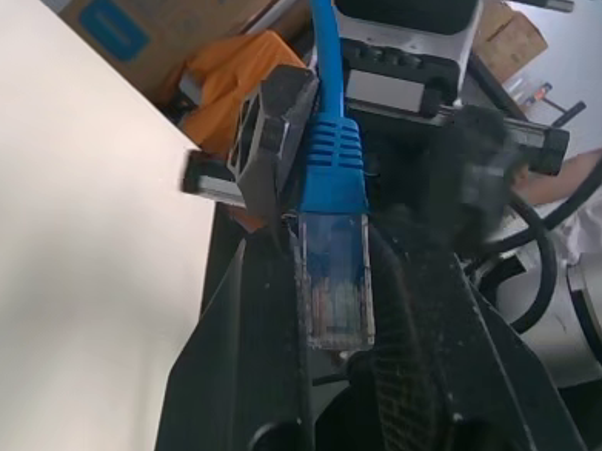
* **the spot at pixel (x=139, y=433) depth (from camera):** 30.3 cm.
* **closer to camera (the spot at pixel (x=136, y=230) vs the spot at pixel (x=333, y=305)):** The spot at pixel (x=333, y=305).
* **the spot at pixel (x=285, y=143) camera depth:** 12.0 cm.
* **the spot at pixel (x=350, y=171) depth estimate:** 10.4 cm.
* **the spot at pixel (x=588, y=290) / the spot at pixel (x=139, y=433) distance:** 24.3 cm.
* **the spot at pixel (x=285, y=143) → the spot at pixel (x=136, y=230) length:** 31.9 cm.
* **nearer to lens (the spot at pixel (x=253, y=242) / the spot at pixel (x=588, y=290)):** The spot at pixel (x=253, y=242).
